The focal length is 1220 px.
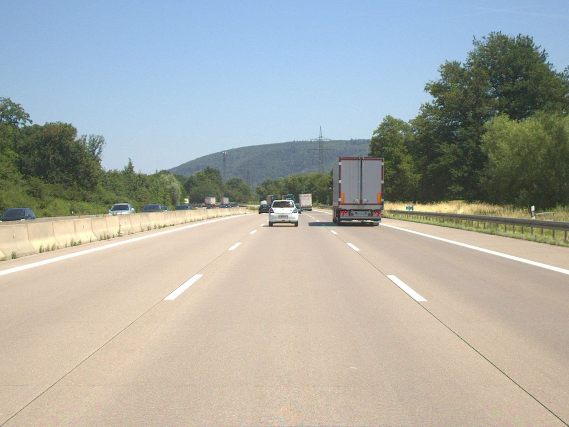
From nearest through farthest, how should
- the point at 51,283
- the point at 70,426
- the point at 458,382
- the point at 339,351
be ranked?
1. the point at 70,426
2. the point at 458,382
3. the point at 339,351
4. the point at 51,283

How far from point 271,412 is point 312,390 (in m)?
1.16

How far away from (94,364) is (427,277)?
42.1ft

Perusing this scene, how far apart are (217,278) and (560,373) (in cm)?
1274

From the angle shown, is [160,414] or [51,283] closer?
[160,414]

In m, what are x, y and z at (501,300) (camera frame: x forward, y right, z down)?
(18.26, 3.26, 1.29)

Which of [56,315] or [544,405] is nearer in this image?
[544,405]

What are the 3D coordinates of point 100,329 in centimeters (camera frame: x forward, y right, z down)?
(1394, -210, 132)

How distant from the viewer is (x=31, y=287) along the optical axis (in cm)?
2037

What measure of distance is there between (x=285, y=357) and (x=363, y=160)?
57.5 meters

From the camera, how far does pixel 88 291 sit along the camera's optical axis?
19509mm

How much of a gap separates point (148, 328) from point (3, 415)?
5651 mm

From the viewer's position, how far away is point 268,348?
12357 millimetres

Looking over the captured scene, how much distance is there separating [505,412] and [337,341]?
436 cm

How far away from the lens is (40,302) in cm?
1743

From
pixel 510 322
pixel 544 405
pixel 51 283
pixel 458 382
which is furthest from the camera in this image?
pixel 51 283

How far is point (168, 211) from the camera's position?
64.9 metres

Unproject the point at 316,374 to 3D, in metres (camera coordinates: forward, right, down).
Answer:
(10.55, 0.28, 1.39)

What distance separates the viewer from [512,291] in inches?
781

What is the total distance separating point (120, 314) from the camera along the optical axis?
51.3 feet

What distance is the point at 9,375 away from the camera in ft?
34.3

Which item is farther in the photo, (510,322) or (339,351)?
(510,322)

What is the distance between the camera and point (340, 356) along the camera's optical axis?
11665 millimetres
